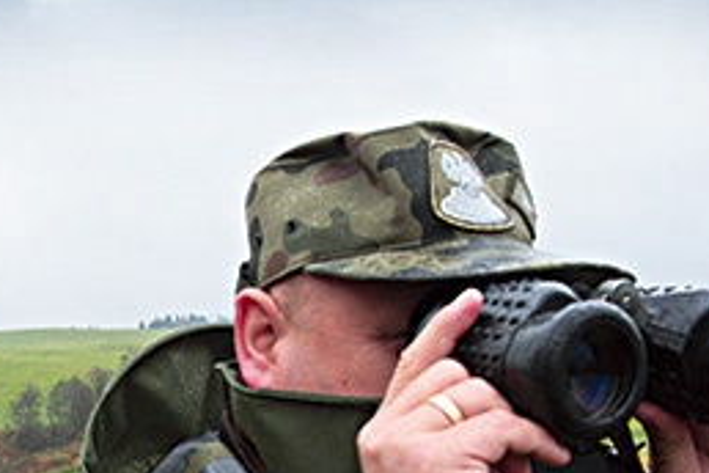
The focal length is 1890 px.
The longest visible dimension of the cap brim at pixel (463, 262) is 20.4 centimeters.
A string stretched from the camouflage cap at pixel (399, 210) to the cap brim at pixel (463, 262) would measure 5.6 centimeters.
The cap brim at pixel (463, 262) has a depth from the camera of 117.1 centimeters.
